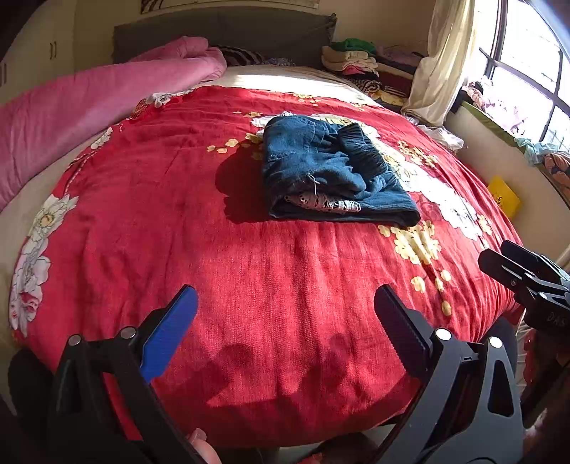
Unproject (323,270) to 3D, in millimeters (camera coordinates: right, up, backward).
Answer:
(33, -36, -185)

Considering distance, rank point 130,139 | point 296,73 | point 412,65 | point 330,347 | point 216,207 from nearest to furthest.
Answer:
point 330,347, point 216,207, point 130,139, point 296,73, point 412,65

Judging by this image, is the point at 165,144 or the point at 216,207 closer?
the point at 216,207

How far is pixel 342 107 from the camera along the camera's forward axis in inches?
21.87

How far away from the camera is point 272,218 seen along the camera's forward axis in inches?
8.43

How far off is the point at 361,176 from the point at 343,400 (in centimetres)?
21.0

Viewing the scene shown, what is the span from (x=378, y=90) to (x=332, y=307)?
1.782m

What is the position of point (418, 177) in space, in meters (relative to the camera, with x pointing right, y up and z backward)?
(0.235, 0.088, -0.328)

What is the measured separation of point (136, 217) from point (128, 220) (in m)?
0.010

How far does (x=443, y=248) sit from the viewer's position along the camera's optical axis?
22.4 cm

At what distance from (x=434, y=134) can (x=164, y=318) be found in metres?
1.667

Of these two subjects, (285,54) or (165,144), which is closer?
(165,144)

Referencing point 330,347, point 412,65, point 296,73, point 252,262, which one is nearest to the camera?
point 330,347

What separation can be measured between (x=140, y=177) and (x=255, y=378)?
0.269 meters

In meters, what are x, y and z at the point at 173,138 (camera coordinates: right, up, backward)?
(-0.182, 0.146, -0.306)

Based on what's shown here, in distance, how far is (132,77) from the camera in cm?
40.6

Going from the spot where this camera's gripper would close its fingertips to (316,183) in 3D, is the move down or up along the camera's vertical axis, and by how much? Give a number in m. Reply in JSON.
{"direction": "up", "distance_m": 0.073}

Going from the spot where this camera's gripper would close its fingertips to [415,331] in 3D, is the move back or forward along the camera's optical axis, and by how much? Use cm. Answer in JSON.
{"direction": "back", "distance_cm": 6.2}

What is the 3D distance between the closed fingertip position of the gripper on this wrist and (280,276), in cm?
4.7

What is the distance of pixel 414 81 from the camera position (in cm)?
129.3

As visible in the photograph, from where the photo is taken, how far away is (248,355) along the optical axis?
13.6cm

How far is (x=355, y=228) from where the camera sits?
0.726ft

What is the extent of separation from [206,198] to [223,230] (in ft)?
0.165

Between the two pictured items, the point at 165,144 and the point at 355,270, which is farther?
the point at 165,144

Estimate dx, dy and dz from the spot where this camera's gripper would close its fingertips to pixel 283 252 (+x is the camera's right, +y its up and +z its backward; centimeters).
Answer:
(-0.1, 1.4, -6.2)

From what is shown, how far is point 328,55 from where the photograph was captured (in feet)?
4.837

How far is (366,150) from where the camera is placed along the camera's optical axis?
0.224 m
